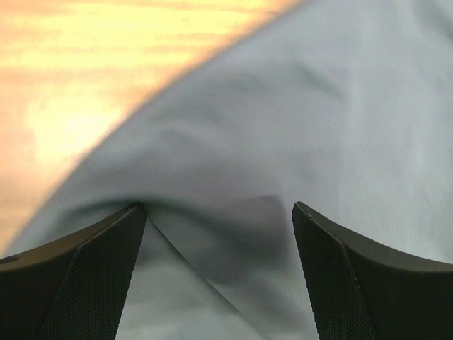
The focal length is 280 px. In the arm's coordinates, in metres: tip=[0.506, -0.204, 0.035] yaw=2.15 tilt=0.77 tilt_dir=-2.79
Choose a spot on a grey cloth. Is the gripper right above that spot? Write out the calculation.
Grey cloth: at (324, 112)
Where the gripper would land: (214, 205)
Error right in the image ≈ 0.068 m
Error up in the image ≈ 0.052 m
Image right, in the arm's axes = (cos(yaw), sin(yaw)) = (cos(2.15), sin(2.15)) = (-0.547, 0.837)
Image up, in the arm's axes = (-sin(yaw), cos(yaw)) = (-0.837, -0.547)
Move = error right × image right + error up × image up = 0.068 × (-0.547, 0.837) + 0.052 × (-0.837, -0.547) = (-0.081, 0.028) m
Target = tip + move = (0.506, -0.204) + (-0.081, 0.028) = (0.425, -0.176) m
Length of the move = √((-0.081)² + 0.028²) = 0.086 m
Lined up (within 0.02 m)? 0.086 ≥ 0.02, so no
